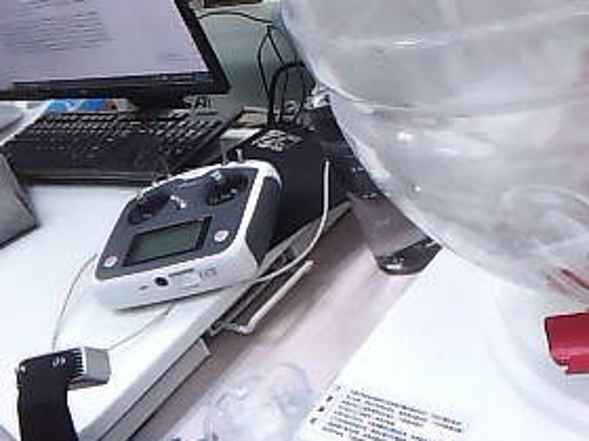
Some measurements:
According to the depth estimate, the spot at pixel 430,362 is 444 millimetres from the camera.
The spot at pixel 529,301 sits 413 millimetres from the camera.
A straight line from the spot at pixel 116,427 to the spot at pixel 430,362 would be 443 millimetres long.
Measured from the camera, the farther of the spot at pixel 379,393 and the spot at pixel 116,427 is the spot at pixel 116,427.
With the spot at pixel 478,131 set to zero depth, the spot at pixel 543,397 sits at 108 millimetres.
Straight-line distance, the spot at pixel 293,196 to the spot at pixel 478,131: 650 millimetres.
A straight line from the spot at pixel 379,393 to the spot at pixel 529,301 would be 82 millimetres long.
